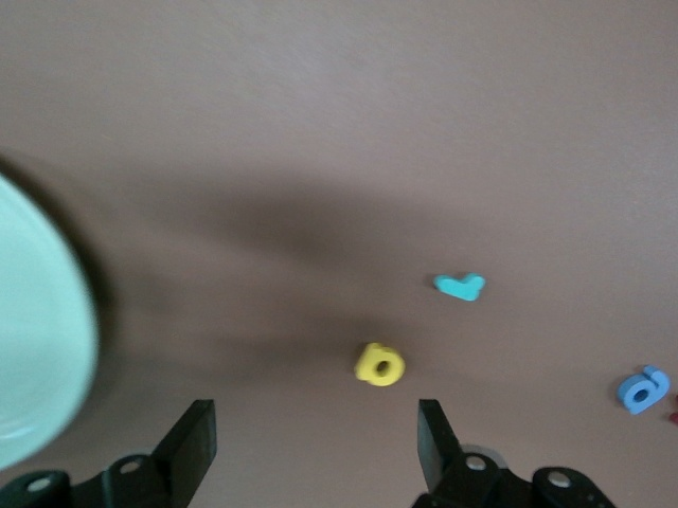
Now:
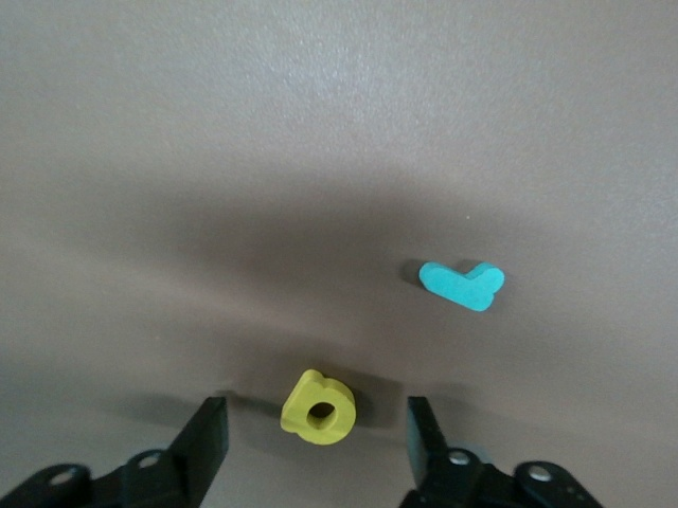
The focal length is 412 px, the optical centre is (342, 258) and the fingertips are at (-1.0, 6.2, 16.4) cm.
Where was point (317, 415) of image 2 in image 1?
[379, 368]
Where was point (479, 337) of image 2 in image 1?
[471, 315]
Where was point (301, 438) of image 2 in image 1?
[369, 383]
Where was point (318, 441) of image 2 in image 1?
[380, 384]
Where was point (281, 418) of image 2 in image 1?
[357, 371]
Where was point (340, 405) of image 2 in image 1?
[394, 362]
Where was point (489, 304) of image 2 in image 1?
[476, 296]
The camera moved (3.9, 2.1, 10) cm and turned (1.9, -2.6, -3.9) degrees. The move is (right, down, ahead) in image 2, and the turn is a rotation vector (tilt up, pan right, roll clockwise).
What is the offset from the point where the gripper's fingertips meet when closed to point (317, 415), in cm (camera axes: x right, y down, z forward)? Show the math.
Same point in image 1: (379, 368)
Lens distortion: small
With the camera's turn undone = (379, 368) rotated by (-1.9, 2.6, 3.9) degrees = (390, 386)
Disparity in x = 390 − 317 = 73 px
Pixels from centre = 390 − 342 = 48 px
Depth = (focal length × move right − pixels from centre × move ahead) / disparity = (412 × 3.9 − 48 × 10) / 73 = (1606.8 − 480) / 73 = 1126.8 / 73 = 15.4 cm
Right of the camera = (x − centre x) × depth / focal length = (317 − 342) × 15.4 / 412 = -0.9 cm
Down from the camera = (y − centre y) × depth / focal length = (415 − 258) × 15.4 / 412 = 5.9 cm
Offset = (right, down, depth) − fingertips = (-0.9, 5.9, 15.4) − (-1.0, 6.2, 16.4) = (0.1, -0.3, -1.0) cm
Between the fingers? yes
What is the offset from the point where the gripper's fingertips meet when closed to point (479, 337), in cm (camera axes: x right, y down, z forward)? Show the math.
Same point in image 1: (471, 315)
Lens distortion: small
With the camera's turn undone = (471, 315) rotated by (-1.9, 2.6, 3.9) degrees = (488, 339)
Disparity in x = 488 − 479 = 9 px, too small to triangulate
Depth ≈ 15.0 cm
Right of the camera = (x − centre x) × depth / focal length = (479 − 342) × 15.0 / 412 = 5.0 cm
Down from the camera = (y − centre y) × depth / focal length = (337 − 258) × 15.0 / 412 = 2.9 cm
Offset = (right, down, depth) − fingertips = (5.0, 2.9, 15.0) − (-1.0, 6.2, 16.4) = (6.0, -3.3, -1.4) cm
Between the fingers? no
